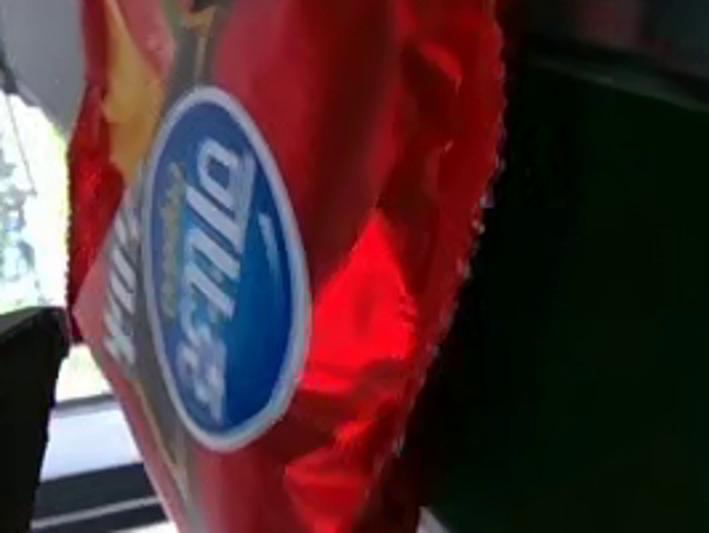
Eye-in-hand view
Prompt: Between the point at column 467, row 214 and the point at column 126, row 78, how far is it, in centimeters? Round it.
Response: ~10 centimeters.

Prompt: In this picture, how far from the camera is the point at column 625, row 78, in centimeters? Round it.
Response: ~11 centimeters.

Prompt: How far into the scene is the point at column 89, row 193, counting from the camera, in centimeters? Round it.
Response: ~21 centimeters.

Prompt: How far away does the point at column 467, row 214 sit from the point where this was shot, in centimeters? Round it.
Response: ~11 centimeters.

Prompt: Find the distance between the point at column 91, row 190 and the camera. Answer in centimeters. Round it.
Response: ~21 centimeters.

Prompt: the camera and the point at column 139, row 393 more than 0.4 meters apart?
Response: Nope.

